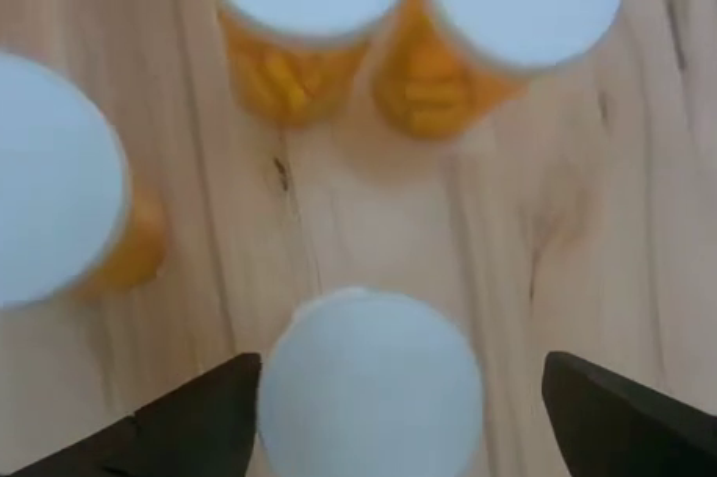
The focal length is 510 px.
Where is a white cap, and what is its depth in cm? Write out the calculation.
Position in the image: (370, 405)
Edges: (257, 406), (482, 406)
Size in pixels = 482 − 257 = 225 px
True size ≈ 4.4 cm
Depth = focal length × true size / size in pixels = 510 × 4.4 / 225 = 10.0 cm
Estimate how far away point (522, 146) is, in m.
0.177
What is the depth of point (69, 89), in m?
0.090
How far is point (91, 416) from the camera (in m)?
0.150
